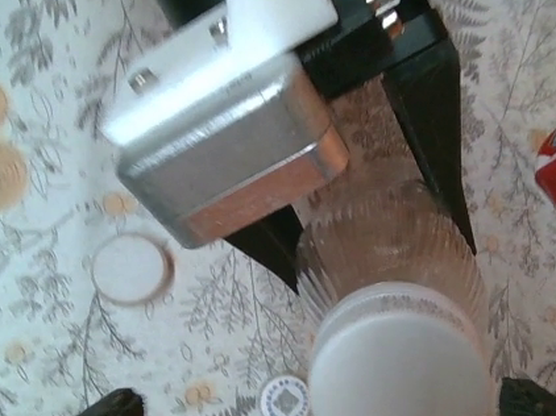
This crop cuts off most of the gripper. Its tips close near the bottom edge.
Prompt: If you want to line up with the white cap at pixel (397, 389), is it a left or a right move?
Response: Right

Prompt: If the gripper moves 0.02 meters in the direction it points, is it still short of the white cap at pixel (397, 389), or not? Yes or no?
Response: No

